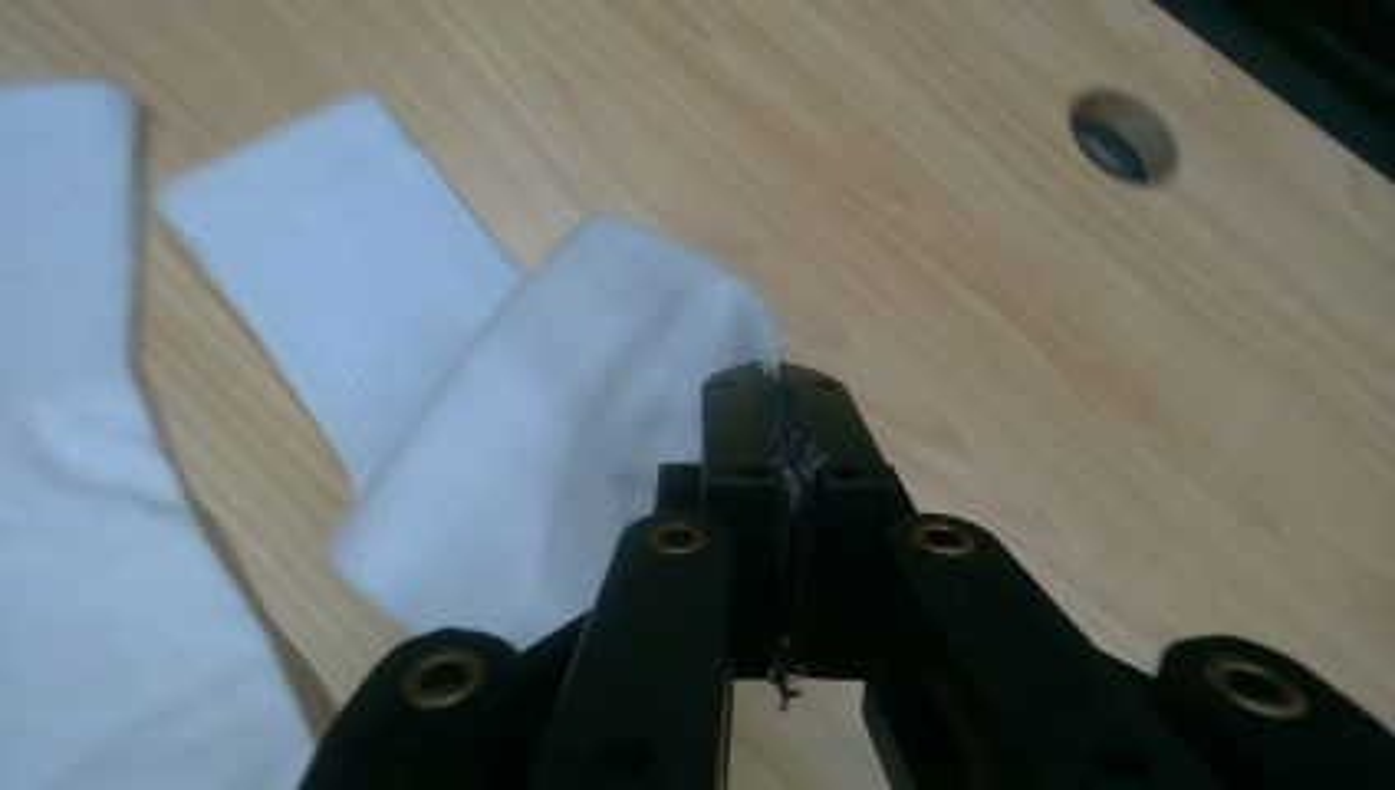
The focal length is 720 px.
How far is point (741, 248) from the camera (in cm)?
23.9
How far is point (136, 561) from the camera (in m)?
0.17
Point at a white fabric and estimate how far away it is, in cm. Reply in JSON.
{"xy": [366, 274], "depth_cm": 21.0}
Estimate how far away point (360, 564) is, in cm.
17.8
